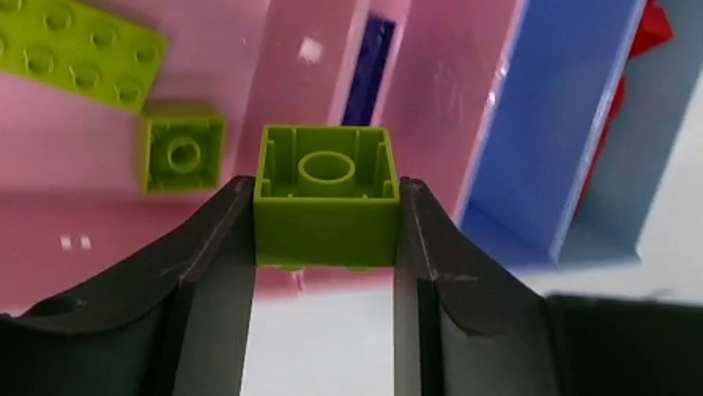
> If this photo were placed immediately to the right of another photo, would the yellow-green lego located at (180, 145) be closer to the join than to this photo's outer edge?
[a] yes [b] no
[a]
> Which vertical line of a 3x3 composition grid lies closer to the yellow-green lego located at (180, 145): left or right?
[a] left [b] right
[a]
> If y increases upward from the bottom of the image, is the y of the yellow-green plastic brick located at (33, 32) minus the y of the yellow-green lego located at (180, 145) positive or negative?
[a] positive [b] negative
[a]
